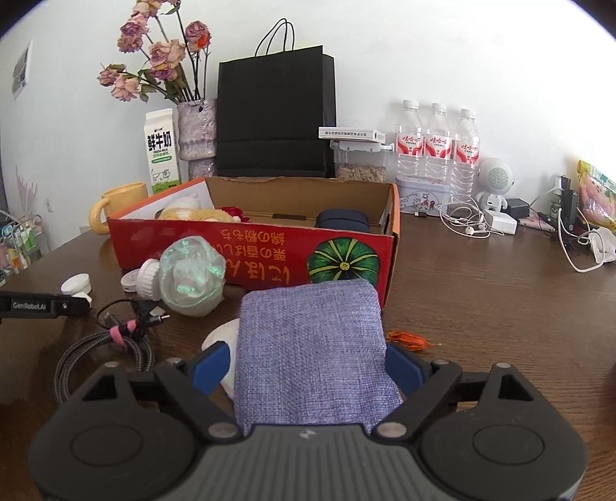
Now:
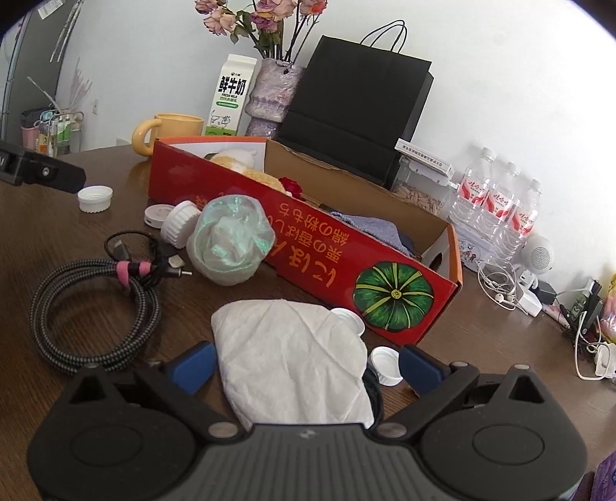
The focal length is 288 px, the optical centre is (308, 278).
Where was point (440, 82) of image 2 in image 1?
[340, 58]
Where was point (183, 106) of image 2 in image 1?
[126, 175]
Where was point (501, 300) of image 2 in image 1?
[472, 231]
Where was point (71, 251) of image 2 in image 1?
[72, 336]
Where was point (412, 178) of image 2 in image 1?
[350, 157]
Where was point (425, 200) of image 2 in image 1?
[367, 172]
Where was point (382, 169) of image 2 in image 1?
[318, 161]
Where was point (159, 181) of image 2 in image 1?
[124, 252]
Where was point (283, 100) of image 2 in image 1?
[209, 135]
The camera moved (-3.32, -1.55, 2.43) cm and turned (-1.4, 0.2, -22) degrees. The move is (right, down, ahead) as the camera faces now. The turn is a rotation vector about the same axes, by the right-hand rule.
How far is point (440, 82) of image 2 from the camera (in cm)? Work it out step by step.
Match in image 1: (340, 58)
Lens distortion: too large to triangulate
Depth ~ 47.1 cm
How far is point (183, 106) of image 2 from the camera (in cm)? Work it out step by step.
Match in image 1: (126, 175)
Lens distortion: too large to triangulate
Depth ~ 79.0 cm
